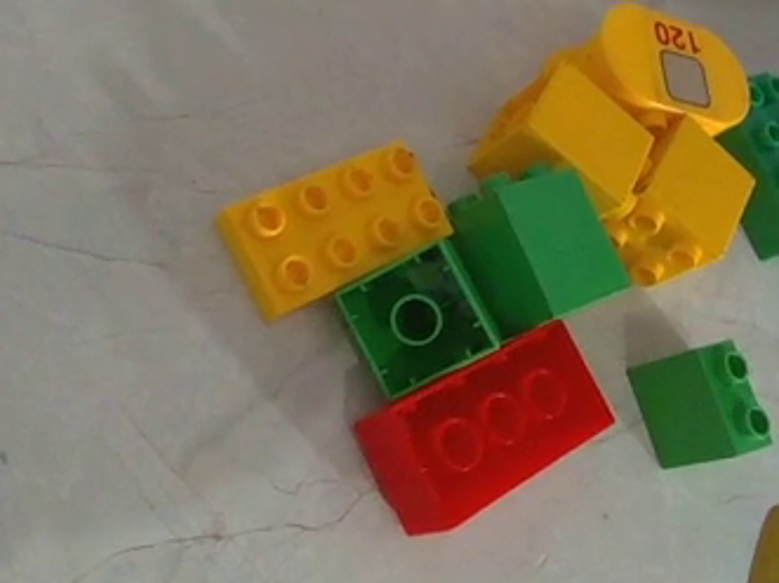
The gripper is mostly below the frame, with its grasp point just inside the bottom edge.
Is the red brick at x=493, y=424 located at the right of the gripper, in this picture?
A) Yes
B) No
A) Yes
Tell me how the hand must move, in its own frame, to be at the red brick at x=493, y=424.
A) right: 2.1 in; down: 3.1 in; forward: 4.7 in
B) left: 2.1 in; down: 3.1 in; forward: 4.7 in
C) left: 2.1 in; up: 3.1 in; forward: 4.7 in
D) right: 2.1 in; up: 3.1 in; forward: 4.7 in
A) right: 2.1 in; down: 3.1 in; forward: 4.7 in
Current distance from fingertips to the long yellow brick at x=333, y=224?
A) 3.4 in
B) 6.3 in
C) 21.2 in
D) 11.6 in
B) 6.3 in
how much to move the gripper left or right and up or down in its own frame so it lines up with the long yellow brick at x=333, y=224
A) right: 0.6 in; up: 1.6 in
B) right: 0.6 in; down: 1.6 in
B) right: 0.6 in; down: 1.6 in
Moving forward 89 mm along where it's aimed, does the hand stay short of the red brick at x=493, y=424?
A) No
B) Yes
B) Yes
